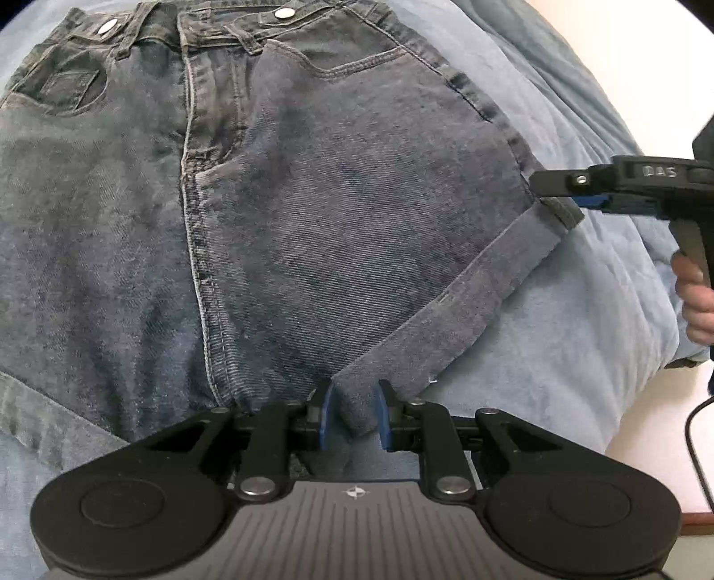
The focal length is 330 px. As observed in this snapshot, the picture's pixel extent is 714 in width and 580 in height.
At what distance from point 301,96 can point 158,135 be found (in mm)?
90

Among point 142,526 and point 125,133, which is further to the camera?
point 125,133

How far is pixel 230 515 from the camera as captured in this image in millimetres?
50

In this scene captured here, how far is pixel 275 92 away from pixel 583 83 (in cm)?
79.0

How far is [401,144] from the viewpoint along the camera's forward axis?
187mm

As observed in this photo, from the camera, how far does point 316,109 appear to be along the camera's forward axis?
0.586 feet

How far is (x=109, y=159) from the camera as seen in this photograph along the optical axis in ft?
0.43

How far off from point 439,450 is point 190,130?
0.635 feet

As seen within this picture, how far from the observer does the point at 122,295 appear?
128mm

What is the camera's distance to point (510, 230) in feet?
0.66

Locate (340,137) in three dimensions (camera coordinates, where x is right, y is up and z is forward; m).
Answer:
(-0.011, 0.097, 0.179)

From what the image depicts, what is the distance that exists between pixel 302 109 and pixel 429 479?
0.645 feet

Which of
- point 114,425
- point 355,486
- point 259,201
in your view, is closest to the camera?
point 355,486

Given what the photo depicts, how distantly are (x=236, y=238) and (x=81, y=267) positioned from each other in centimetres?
8.3

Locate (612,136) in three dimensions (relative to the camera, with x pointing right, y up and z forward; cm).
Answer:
(56.6, 37.3, 51.8)

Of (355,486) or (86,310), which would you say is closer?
(355,486)

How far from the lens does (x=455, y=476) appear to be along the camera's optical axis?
2.45 inches

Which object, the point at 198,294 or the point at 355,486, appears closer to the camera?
the point at 355,486

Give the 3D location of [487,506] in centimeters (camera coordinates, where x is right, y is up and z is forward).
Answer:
(2.4, -3.9, 5.2)

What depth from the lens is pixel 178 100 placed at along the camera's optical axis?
0.15 m

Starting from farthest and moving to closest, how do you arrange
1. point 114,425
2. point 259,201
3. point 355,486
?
point 259,201 > point 114,425 > point 355,486

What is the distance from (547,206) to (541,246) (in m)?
0.03

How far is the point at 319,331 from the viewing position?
0.527 feet
